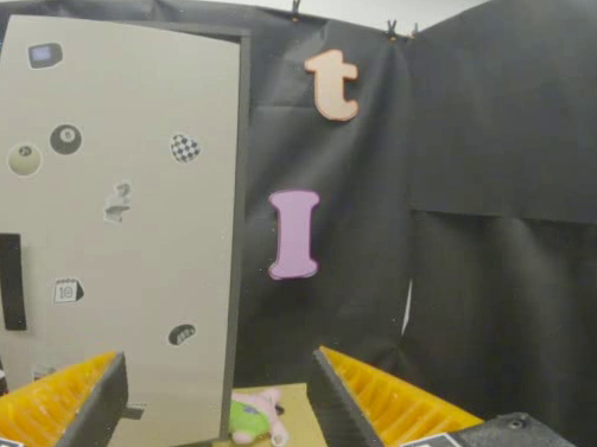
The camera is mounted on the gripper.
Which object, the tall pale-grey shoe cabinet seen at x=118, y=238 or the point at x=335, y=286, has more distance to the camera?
The point at x=335, y=286.
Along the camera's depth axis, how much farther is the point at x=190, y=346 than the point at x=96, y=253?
~10.6 centimetres.
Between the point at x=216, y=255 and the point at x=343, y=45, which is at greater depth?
The point at x=343, y=45.
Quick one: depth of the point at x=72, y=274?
~44.3 centimetres.
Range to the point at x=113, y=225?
~47.3 centimetres.
